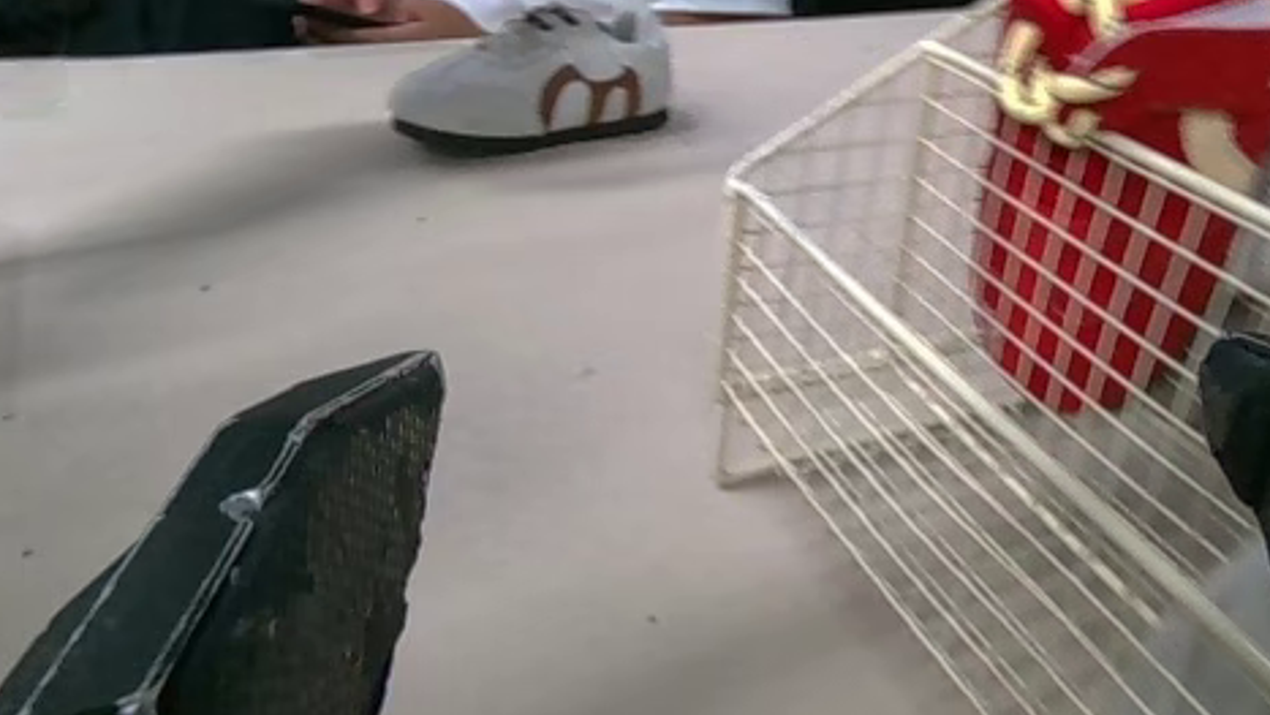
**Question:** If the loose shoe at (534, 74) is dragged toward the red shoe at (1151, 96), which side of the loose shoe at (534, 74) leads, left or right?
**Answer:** right

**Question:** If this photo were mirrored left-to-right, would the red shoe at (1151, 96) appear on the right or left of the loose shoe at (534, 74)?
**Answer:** left

